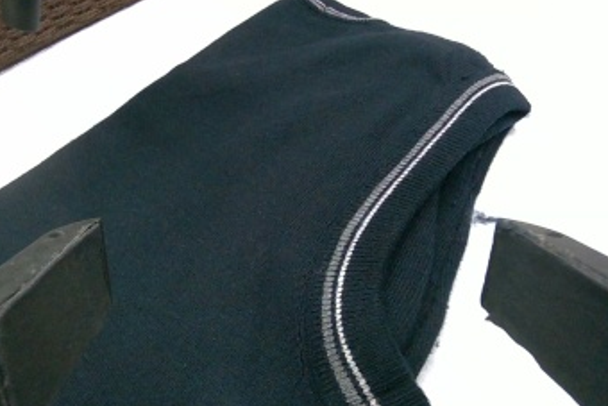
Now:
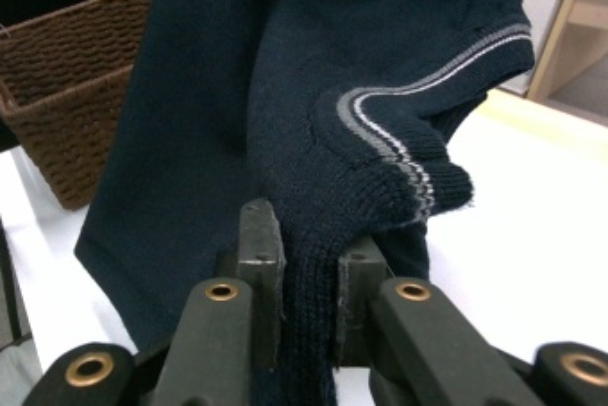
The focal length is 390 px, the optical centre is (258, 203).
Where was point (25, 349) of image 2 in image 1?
out of view
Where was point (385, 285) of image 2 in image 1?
on the gripper
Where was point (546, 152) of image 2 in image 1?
out of view
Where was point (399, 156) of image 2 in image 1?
moved
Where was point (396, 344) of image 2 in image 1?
on the gripper
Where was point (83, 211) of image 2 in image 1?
out of view
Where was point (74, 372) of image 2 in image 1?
on the gripper
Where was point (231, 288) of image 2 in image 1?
on the gripper
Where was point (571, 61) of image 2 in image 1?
out of view
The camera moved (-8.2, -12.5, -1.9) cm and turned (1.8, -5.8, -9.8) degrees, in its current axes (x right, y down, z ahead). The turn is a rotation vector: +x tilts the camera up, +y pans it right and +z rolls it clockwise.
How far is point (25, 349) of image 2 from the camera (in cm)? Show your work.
Match in image 1: out of view, so can't triangulate
Estimated depth ~ 40.4 cm
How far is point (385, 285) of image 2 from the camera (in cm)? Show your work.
Match in image 1: it moves with the camera, so can't triangulate
Estimated depth ~ 7.1 cm
